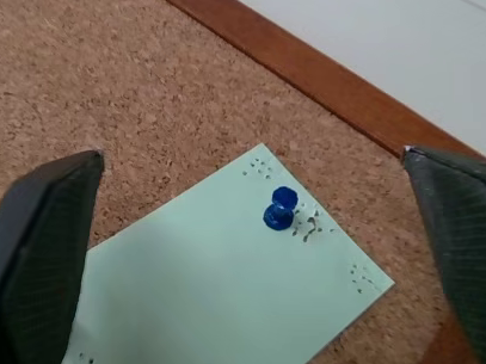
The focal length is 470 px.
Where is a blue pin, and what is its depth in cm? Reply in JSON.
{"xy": [280, 209], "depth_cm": 11.8}
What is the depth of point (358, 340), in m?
0.105
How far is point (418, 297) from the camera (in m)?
0.112
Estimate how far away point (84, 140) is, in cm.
13.5
